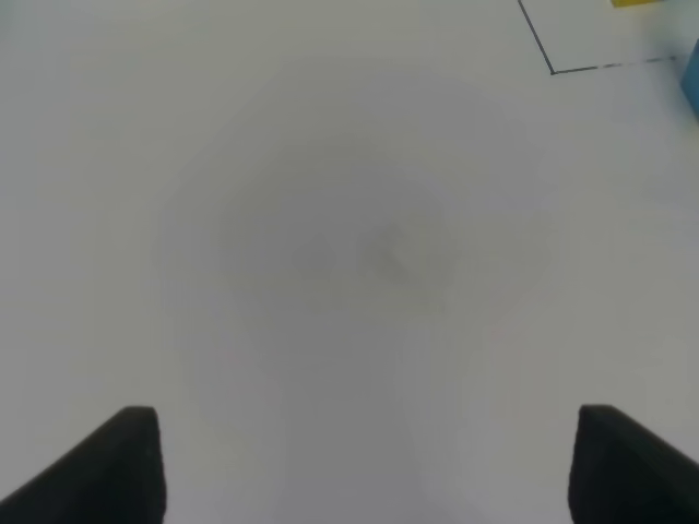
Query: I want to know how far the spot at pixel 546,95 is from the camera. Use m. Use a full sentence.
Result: The z-distance from the camera to the spot at pixel 546,95 is 0.494m.
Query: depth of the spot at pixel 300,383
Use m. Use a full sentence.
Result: The camera is separated from the spot at pixel 300,383 by 0.377m.
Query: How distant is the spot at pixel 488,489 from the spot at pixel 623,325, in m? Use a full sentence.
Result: Going straight from the spot at pixel 623,325 to the spot at pixel 488,489 covers 0.126m.
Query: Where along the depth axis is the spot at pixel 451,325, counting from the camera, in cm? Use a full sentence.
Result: From the viewpoint of this photo, the spot at pixel 451,325 is 39.1cm away.
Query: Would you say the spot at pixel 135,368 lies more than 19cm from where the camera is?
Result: Yes.
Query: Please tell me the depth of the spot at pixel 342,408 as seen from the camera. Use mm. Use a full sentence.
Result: From the lens, the spot at pixel 342,408 is about 367mm away.
